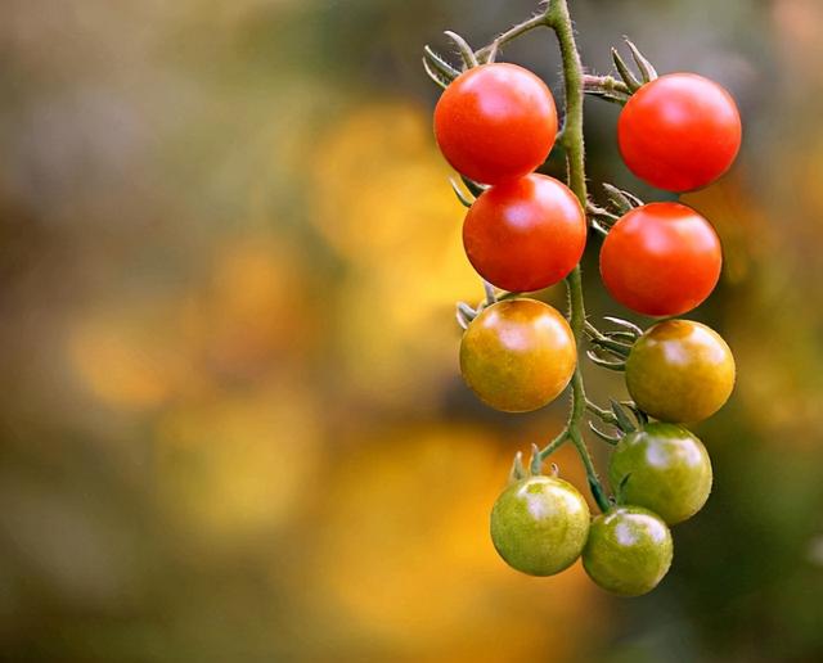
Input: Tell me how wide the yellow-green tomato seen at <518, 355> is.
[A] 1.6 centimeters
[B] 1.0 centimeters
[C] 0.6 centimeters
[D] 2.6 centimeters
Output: D
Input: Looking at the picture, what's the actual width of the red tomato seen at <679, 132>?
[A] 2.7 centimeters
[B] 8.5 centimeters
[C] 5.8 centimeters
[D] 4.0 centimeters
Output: A
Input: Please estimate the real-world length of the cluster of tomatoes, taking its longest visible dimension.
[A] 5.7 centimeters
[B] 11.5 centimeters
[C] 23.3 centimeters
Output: B
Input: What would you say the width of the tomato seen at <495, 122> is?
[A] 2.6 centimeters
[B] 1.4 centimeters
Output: A
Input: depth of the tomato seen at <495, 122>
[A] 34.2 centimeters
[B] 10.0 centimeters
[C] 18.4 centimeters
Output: A
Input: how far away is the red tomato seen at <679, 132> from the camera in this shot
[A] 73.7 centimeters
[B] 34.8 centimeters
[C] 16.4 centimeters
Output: B
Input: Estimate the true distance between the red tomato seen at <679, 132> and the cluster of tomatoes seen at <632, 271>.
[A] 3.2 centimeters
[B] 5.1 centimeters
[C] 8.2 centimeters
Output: A
